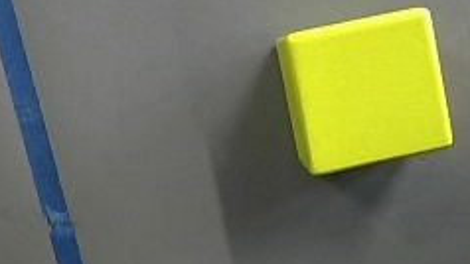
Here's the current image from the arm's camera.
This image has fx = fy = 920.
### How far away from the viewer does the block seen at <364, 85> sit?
31 cm.

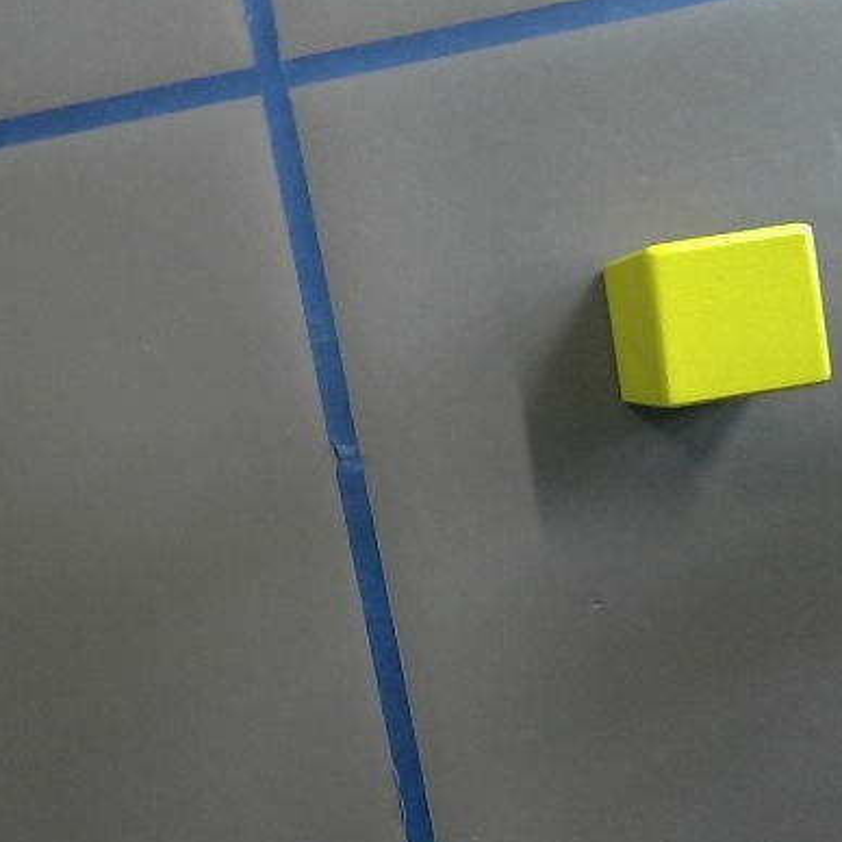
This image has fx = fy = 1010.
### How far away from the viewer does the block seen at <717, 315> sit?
31 cm.

